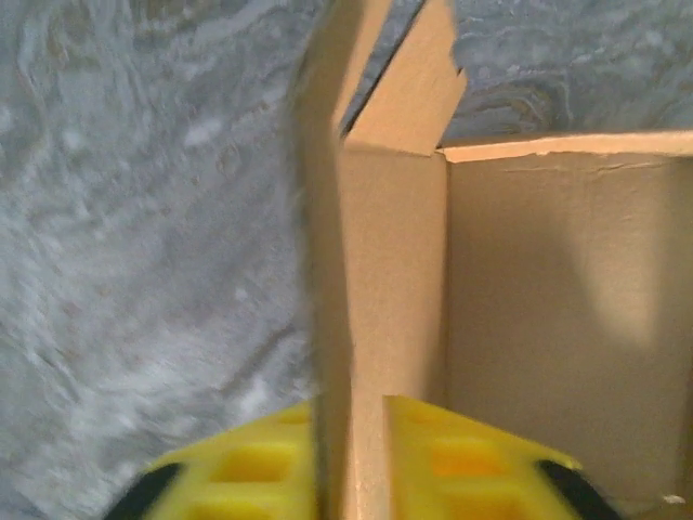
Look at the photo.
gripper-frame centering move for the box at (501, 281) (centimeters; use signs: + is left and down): (-8.6, 4.8)
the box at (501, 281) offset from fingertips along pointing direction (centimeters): 15.4
